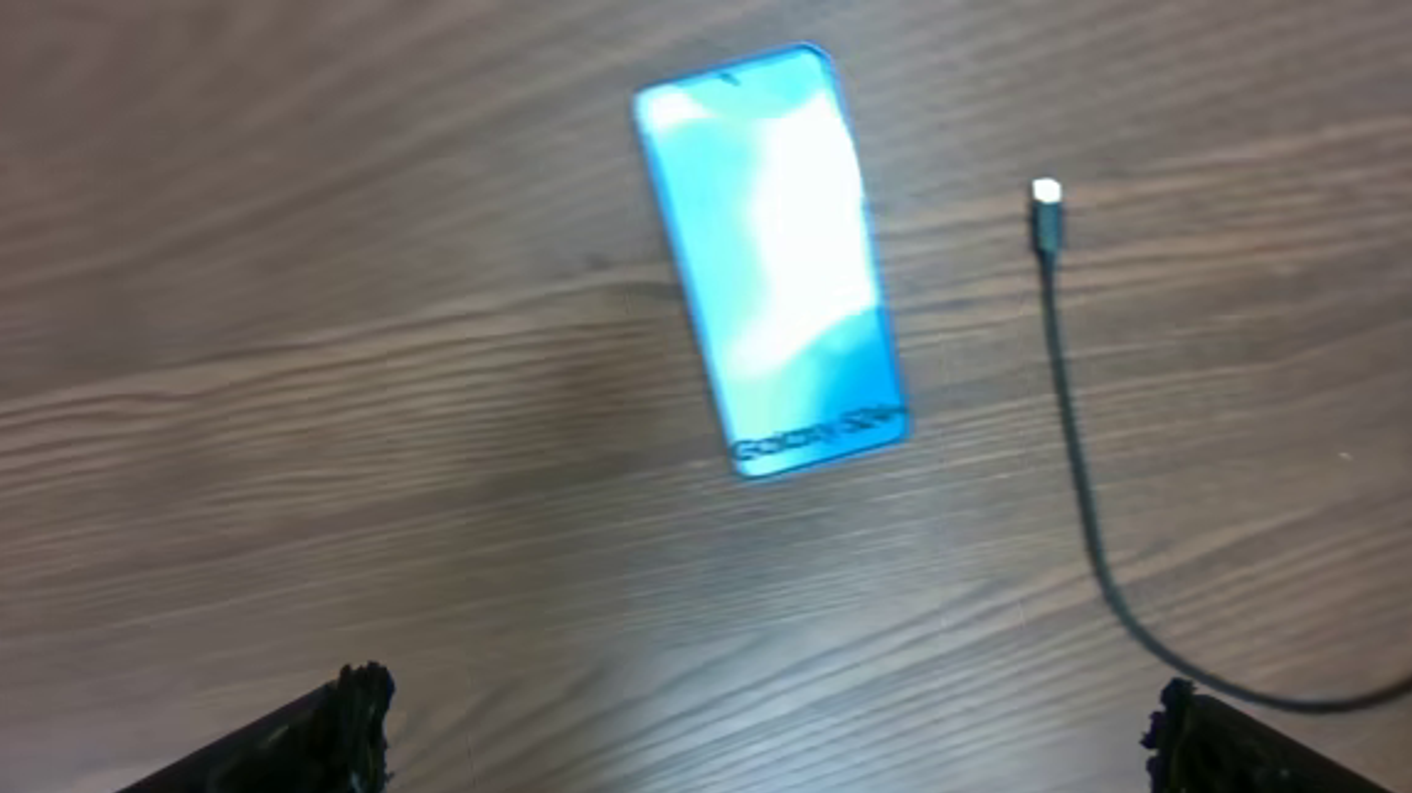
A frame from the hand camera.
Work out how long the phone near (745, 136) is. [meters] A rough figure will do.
0.16 m
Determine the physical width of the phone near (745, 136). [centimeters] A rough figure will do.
7 cm
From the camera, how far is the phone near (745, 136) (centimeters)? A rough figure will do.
30 cm
